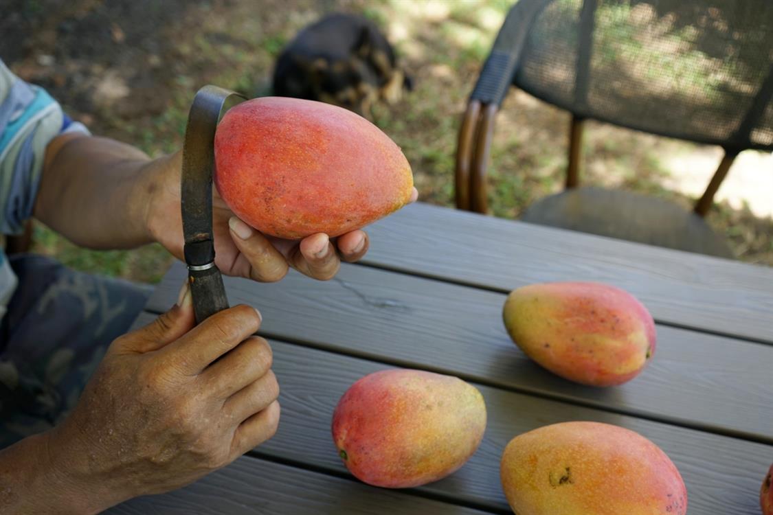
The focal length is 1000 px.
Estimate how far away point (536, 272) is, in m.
0.932
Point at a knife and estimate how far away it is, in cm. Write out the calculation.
Pixel: (201, 199)
Edges: (198, 322), (205, 86)
Size in the image = √((205 − 198)² + (322 − 86)²) = 236 px
True size ≈ 16.0 cm
Depth = focal length × true size ÷ size in the image = 1000 × 16.0 ÷ 236 = 67.8 cm
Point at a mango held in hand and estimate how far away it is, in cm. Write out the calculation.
Pixel: (307, 168)
Edges: (216, 151), (412, 187)
Size in the image = √((412 − 216)² + (187 − 151)²) = 199 px
True size ≈ 14.0 cm
Depth = focal length × true size ÷ size in the image = 1000 × 14.0 ÷ 199 = 70.4 cm
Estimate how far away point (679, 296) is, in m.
0.920
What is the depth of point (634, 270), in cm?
94.1
